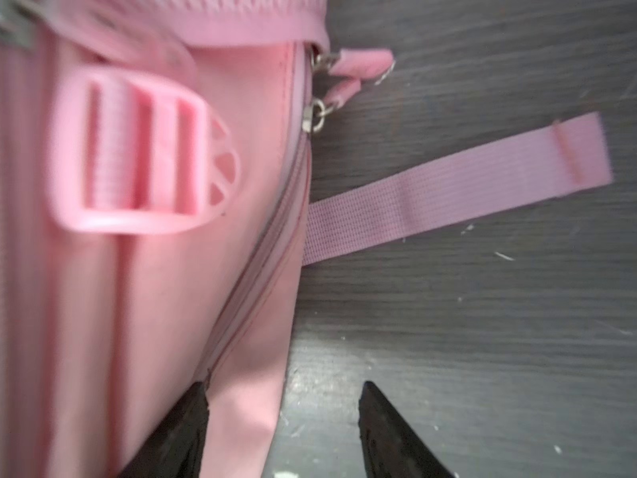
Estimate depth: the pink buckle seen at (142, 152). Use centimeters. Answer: 5.6
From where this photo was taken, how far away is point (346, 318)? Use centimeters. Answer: 13.0
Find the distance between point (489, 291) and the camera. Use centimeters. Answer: 12.3
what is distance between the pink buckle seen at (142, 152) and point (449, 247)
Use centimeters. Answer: 11.8
